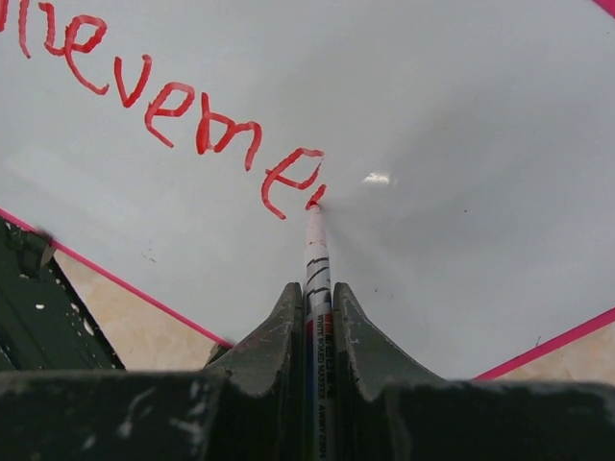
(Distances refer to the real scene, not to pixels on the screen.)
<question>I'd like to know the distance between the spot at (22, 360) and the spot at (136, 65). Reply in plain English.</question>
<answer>From the spot at (22, 360) to the spot at (136, 65) it is 0.273 meters.</answer>
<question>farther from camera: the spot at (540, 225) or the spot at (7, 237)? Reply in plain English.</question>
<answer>In this photo, of the spot at (540, 225) and the spot at (7, 237), the more distant one is the spot at (7, 237).</answer>
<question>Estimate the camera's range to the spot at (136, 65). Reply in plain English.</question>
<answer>The spot at (136, 65) has a depth from the camera of 0.177 meters.</answer>
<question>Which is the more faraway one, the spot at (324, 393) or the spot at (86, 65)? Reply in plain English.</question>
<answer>For the spot at (324, 393) versus the spot at (86, 65), the deeper object is the spot at (86, 65).</answer>
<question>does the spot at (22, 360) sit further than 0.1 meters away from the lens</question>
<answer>Yep.</answer>
